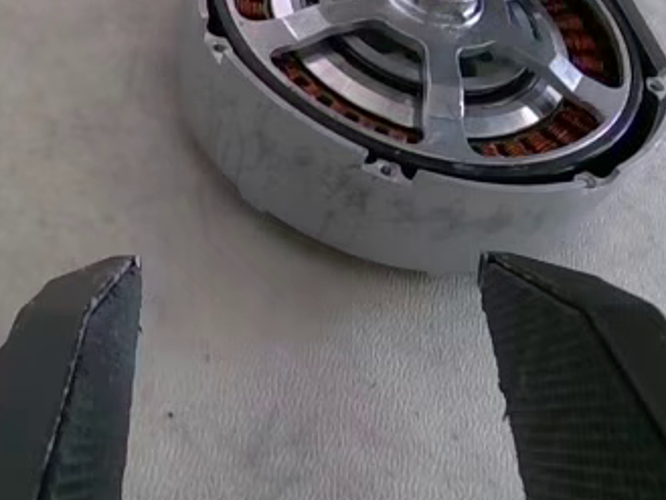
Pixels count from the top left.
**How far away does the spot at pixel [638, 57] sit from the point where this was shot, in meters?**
Somewhere near 0.149 m.

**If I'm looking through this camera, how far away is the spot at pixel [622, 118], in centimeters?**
Close to 13.9 cm.

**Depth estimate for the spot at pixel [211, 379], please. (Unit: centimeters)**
It's about 11.7 cm away.

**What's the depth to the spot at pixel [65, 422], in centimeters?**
6.4 cm or so.

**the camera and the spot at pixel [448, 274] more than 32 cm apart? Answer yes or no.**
no

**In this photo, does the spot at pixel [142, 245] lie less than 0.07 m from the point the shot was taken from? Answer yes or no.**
no

